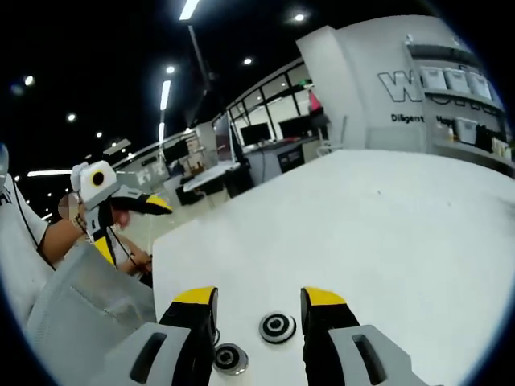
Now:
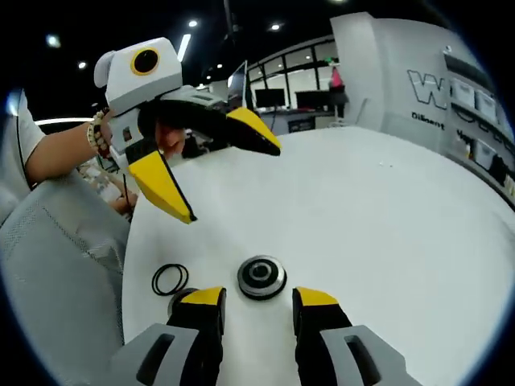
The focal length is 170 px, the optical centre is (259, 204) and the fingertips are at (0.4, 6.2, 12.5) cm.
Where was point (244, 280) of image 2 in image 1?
[264, 331]
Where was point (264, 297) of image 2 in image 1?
[280, 342]
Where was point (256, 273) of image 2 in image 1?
[272, 326]
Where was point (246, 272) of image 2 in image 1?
[265, 325]
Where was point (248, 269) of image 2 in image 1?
[266, 323]
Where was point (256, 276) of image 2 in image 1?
[273, 327]
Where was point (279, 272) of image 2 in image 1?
[290, 322]
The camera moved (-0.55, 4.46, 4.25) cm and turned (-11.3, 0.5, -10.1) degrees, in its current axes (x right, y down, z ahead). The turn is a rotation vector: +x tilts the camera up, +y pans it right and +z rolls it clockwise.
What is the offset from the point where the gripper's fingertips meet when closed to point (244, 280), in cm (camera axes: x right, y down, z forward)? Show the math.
In image 1: (264, 331)
Lens distortion: too large to triangulate
Depth ≈ 13.3 cm
Right of the camera ≈ -1.3 cm
Down from the camera ≈ 6.3 cm
From the fingertips = (right, down, depth) - fingertips = (-1.3, 6.3, 13.3) - (0.4, 6.2, 12.5) = (-1.7, 0.1, 0.8) cm
Between the fingers? maybe
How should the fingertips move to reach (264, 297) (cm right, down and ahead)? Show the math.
In image 1: (280, 342)
Lens distortion: too large to triangulate
Depth ≈ 12.6 cm
Right of the camera ≈ 0.4 cm
Down from the camera ≈ 7.7 cm
From the fingertips = (right, down, depth) - fingertips = (0.4, 7.7, 12.6) - (0.4, 6.2, 12.5) = (0.0, 1.5, 0.1) cm
Between the fingers? maybe
